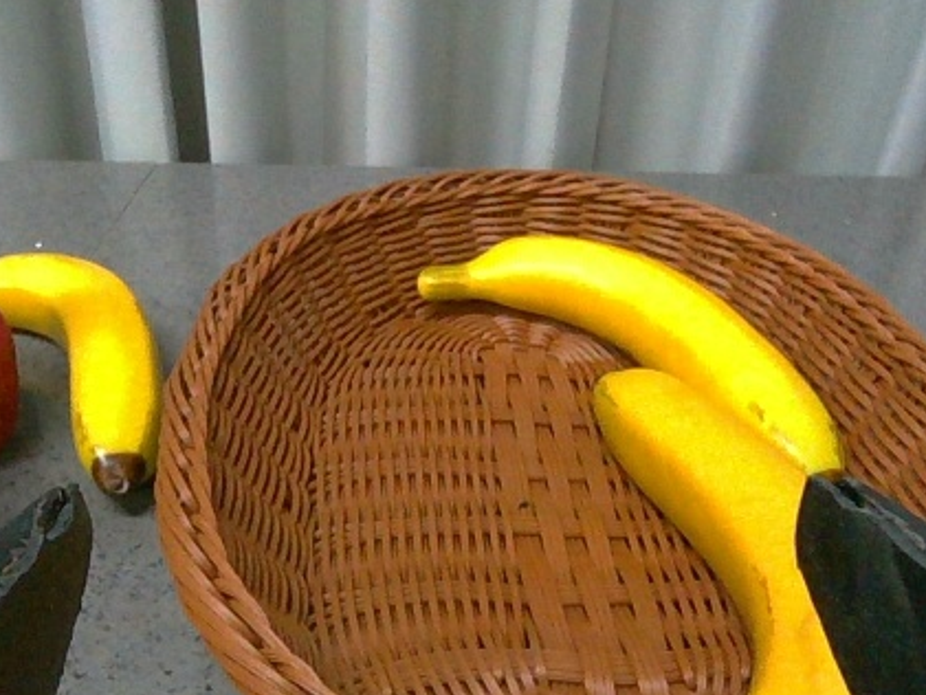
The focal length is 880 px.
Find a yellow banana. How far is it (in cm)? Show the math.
Location: (612, 291)
Endpoints: (483, 253), (823, 407)
Size in the image = sqrt((823 - 483)^2 + (407 - 253)^2) = 373 px
True size ≈ 15.9 cm
Distance = focal length * true size / size in the image = 880 * 15.9 / 373 = 37.5 cm
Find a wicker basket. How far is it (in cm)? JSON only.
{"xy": [441, 592], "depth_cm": 27.5}
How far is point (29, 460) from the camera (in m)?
0.349
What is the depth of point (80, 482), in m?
0.338
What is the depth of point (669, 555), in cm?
28.8
